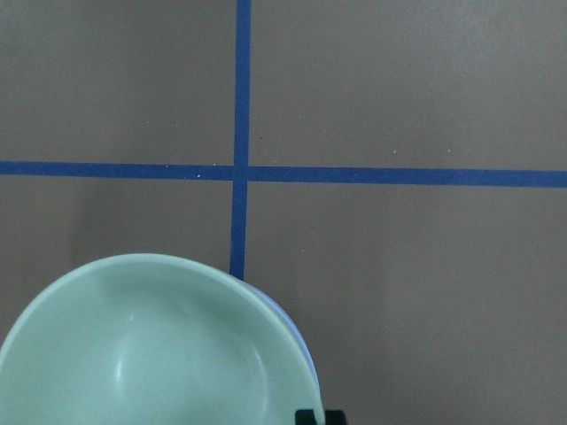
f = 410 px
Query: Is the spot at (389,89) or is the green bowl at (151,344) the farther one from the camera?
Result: the spot at (389,89)
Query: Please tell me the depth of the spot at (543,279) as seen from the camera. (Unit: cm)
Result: Estimated at 24.4 cm.
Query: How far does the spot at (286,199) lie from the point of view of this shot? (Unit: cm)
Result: Somewhere near 26.9 cm.
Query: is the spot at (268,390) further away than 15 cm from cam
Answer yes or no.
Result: Yes.
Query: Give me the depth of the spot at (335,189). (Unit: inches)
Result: Maybe 10.4 in.
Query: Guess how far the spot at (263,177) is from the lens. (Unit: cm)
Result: 27.1 cm from the camera.
